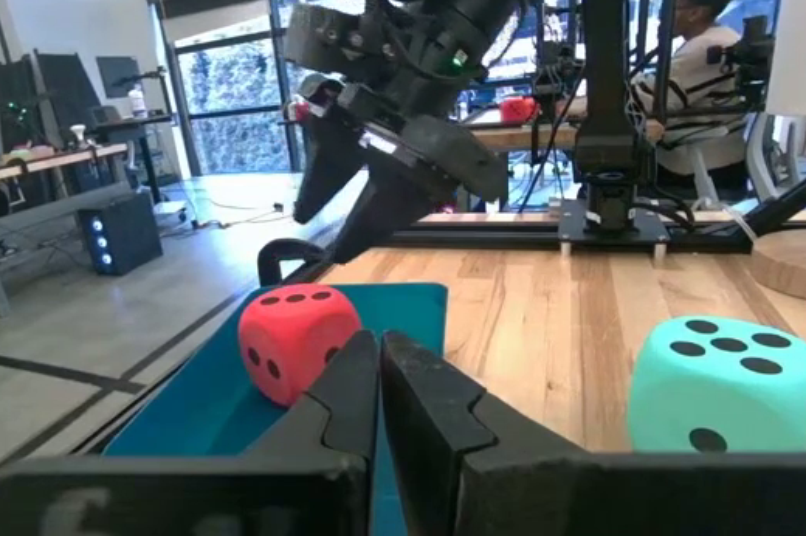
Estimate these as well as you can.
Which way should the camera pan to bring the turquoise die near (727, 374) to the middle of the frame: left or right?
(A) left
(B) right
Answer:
B
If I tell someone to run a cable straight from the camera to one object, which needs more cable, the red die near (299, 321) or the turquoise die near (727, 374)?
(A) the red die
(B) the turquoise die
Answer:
A
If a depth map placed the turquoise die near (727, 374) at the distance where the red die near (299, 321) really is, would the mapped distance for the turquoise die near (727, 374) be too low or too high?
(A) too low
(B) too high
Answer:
B
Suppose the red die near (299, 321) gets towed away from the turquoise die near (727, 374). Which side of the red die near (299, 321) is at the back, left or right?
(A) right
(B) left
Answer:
A
